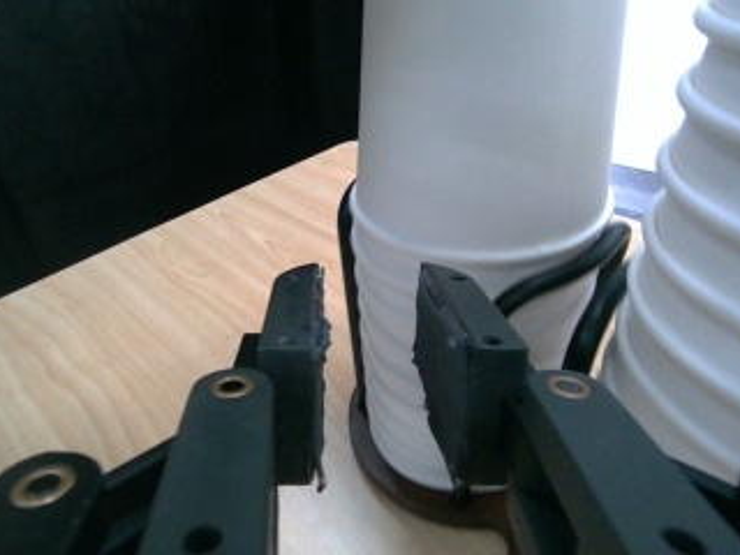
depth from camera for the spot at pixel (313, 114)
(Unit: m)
I'd estimate 1.395 m.

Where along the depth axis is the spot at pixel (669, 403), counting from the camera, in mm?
That's 108 mm.

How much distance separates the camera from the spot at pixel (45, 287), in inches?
Approximately 14.8 in.

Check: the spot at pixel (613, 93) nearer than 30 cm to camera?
yes

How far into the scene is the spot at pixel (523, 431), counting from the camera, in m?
Roughly 0.073 m from the viewpoint.

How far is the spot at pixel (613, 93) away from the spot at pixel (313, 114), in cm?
About 133.7 cm apart.

